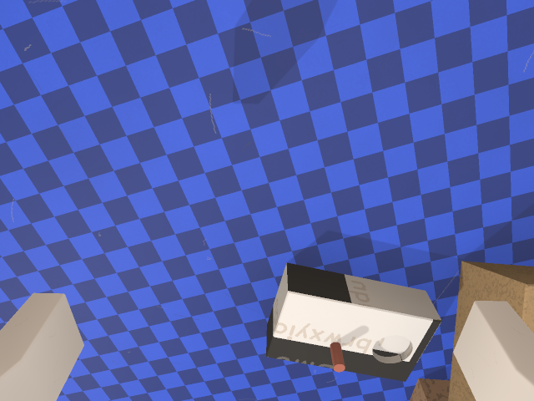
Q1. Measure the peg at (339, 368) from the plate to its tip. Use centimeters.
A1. 1.1

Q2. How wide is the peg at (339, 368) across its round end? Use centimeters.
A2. 0.5

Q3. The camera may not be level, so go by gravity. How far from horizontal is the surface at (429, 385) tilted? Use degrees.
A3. 90

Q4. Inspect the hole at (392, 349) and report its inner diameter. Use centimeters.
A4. 1.7

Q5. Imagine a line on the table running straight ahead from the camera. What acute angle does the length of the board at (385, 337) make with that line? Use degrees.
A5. 79

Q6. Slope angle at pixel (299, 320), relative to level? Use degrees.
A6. 0

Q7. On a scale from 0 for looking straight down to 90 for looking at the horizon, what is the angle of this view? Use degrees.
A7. 27

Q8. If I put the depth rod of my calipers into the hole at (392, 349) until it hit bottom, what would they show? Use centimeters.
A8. 0.4

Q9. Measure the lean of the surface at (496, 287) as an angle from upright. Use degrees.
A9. 0

